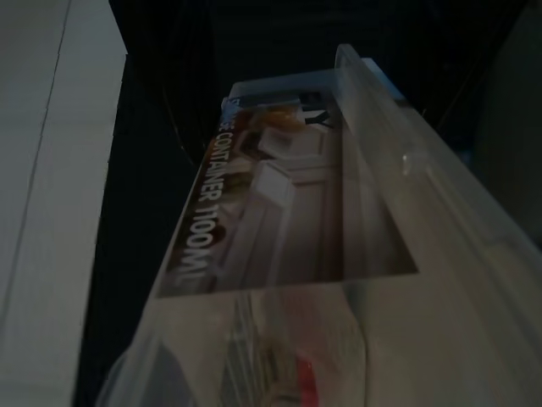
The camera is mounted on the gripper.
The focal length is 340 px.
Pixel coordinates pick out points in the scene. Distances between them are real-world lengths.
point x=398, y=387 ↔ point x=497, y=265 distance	3.0 centimeters.
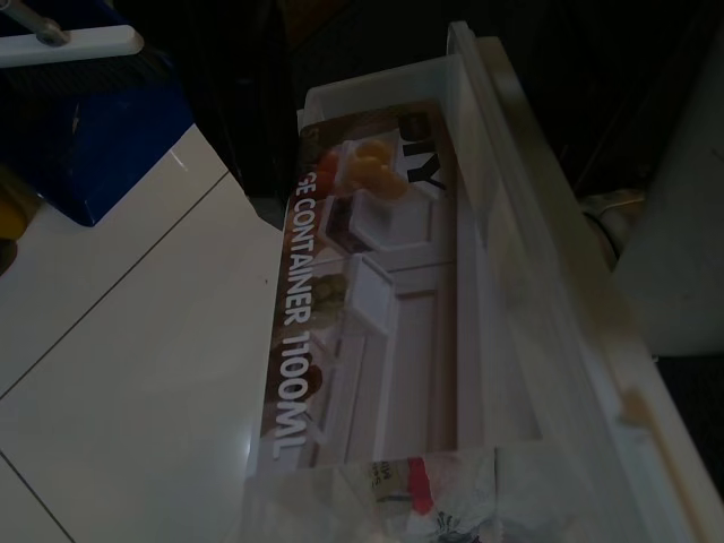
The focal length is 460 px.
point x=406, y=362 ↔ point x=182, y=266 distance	36.2 centimeters.
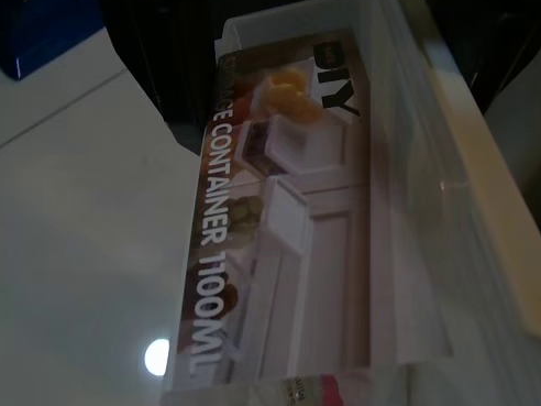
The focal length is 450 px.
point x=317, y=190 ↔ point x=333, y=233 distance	0.9 centimeters.
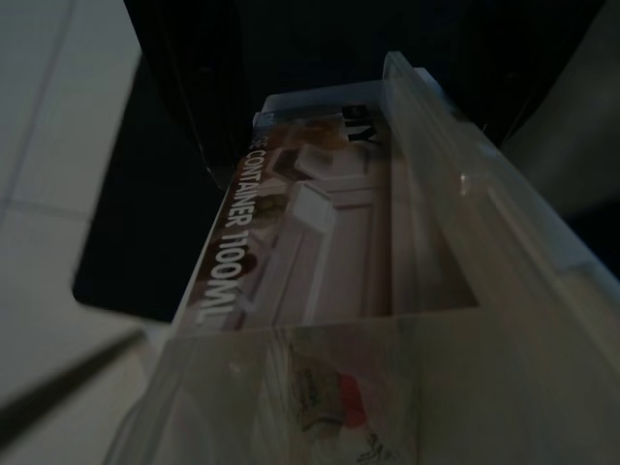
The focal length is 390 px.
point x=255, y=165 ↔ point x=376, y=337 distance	4.9 centimeters.
